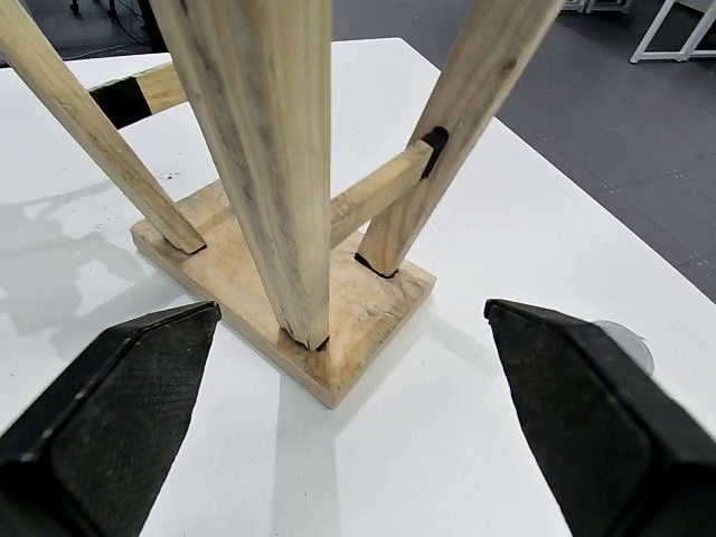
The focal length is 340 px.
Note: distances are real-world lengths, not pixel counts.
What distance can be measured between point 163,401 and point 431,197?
169mm

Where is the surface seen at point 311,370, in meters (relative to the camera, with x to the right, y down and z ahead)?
(-0.028, 0.052, 0.218)

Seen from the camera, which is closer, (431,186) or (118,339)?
(118,339)

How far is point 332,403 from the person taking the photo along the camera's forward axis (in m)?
0.219

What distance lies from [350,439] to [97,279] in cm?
24.1

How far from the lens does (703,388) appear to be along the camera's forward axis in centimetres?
26.3

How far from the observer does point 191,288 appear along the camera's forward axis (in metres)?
0.267

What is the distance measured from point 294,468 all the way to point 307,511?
24 millimetres

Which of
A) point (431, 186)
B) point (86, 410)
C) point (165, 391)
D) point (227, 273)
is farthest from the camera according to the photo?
point (227, 273)

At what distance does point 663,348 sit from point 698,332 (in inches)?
1.78

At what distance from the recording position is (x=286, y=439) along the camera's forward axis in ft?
0.709

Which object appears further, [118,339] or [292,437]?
[292,437]

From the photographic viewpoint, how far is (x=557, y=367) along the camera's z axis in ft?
0.224

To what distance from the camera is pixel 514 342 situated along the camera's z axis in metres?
0.088

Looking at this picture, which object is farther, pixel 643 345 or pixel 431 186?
pixel 643 345

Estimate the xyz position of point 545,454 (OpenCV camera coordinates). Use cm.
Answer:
(4.0, 3.5, 7.2)

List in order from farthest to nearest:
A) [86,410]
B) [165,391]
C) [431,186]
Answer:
[431,186] → [165,391] → [86,410]

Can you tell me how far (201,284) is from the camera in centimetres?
25.1

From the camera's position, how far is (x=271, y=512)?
0.638ft

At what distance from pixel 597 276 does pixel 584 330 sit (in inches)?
12.63

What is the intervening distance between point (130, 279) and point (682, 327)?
0.478 m

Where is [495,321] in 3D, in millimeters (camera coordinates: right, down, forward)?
(41, 9, 100)

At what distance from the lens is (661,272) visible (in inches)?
13.18
